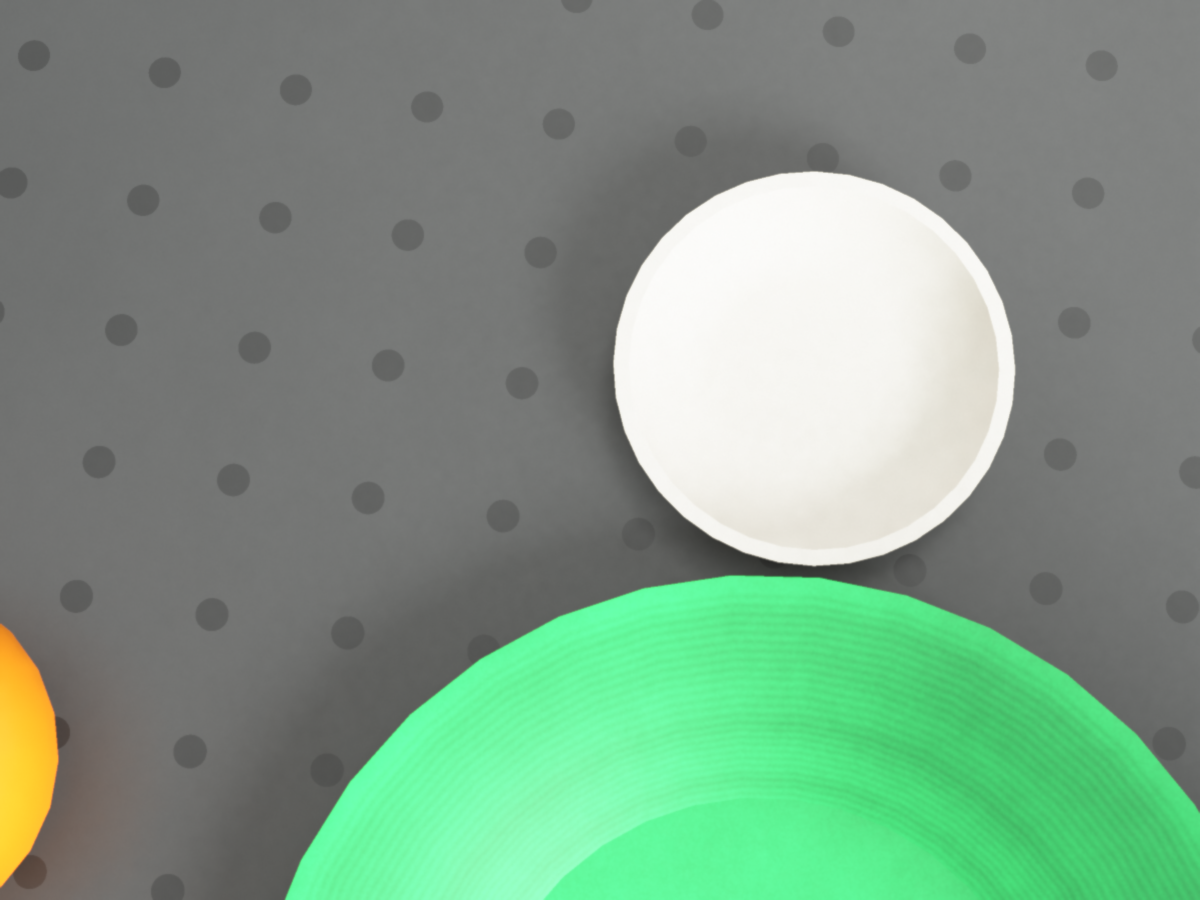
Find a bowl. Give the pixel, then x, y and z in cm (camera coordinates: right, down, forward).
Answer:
[814,368], at (4.3, -1.6, 50.9)

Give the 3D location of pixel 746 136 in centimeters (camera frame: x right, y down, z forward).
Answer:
(3.0, -6.5, 52.1)

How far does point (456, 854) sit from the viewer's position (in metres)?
0.49

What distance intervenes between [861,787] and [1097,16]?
0.552 ft

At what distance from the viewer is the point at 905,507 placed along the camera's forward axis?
49.7cm

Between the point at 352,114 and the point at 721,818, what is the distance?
0.534 ft

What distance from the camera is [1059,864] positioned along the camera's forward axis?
0.49m

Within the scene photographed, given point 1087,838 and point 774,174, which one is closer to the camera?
point 1087,838

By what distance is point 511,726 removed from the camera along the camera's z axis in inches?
19.16

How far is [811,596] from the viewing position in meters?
0.49

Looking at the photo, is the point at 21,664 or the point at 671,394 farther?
the point at 671,394

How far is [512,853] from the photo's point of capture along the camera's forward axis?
0.49 meters

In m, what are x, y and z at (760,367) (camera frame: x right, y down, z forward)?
(0.032, -0.017, 0.509)

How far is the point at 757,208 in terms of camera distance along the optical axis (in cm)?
50.4

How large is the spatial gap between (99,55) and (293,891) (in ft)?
0.58

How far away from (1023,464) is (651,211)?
0.09 meters

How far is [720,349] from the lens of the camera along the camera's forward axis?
50.9cm
